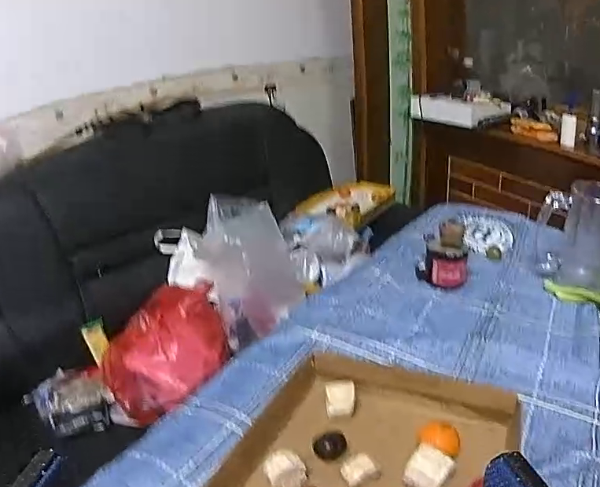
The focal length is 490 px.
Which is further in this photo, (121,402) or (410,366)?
(121,402)

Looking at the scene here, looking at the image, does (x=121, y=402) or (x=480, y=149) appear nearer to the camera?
(x=121, y=402)

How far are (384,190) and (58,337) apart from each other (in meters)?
1.036

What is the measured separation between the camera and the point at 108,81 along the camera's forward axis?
1269 millimetres

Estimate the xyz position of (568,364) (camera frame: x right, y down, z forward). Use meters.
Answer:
(0.296, 0.123, 0.459)

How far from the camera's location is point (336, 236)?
1227 millimetres

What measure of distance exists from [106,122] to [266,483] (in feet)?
3.849

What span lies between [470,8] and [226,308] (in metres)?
1.214

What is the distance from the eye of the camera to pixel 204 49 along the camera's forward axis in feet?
4.774

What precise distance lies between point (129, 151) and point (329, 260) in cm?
59.3

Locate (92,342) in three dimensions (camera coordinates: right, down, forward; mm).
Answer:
(-476, 218, 1017)

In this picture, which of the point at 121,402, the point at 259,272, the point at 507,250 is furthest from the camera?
the point at 259,272

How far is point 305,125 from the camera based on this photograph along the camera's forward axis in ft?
5.749

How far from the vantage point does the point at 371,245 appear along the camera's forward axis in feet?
4.291

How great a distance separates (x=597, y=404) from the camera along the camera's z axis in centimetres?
40.4

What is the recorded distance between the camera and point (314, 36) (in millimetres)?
1734

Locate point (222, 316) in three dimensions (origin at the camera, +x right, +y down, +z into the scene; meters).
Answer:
(-0.157, 0.147, 0.957)

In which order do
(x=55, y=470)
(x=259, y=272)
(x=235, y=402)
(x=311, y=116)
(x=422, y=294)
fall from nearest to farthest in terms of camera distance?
(x=55, y=470) → (x=235, y=402) → (x=422, y=294) → (x=259, y=272) → (x=311, y=116)

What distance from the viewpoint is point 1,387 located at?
2.931 ft

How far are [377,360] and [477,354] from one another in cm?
11.3

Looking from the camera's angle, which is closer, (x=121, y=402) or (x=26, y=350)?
(x=121, y=402)

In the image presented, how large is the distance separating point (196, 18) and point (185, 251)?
832 millimetres

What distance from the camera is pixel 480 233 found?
764 millimetres
